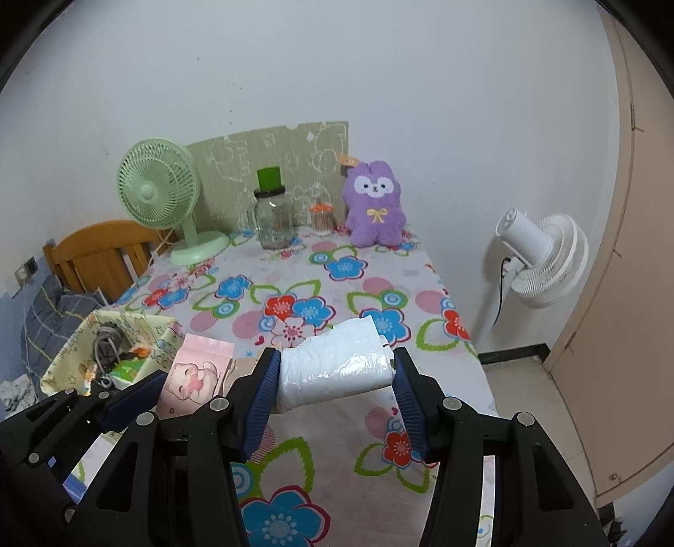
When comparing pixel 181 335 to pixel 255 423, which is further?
pixel 181 335

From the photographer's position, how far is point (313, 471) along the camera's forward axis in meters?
0.205

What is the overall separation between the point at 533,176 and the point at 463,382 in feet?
2.392

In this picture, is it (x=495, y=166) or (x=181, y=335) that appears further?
(x=495, y=166)

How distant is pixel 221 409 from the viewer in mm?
73

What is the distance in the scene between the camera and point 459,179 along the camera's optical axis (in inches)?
24.33

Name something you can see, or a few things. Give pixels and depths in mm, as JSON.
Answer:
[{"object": "flowered tablecloth", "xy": [337, 269], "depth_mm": 507}, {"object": "white plastic-wrapped soft roll", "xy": [334, 370], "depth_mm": 108}, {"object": "pink pack", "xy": [197, 370], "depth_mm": 133}, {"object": "white floor fan", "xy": [543, 256], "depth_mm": 516}]

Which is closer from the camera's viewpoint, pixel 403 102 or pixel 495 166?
pixel 403 102

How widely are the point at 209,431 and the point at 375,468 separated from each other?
209 millimetres

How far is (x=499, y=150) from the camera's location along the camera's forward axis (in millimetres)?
555

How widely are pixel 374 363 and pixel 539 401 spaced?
4.384 ft

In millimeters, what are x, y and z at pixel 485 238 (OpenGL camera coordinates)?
(480, 159, -718)

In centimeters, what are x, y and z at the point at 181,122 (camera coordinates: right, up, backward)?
(-42.7, 46.3, -52.0)

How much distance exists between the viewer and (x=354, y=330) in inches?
4.72

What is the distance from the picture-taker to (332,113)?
537mm

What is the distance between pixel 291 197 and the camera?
0.666 meters

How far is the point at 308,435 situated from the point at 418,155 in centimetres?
66.0

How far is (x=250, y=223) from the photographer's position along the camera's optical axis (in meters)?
0.709
